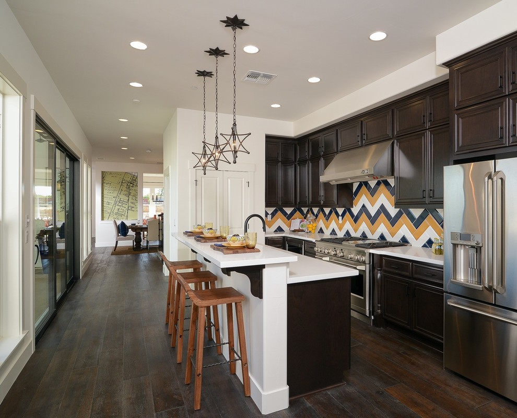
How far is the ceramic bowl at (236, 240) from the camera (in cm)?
238.7
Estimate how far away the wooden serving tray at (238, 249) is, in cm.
225.2
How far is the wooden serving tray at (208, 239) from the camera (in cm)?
299.2
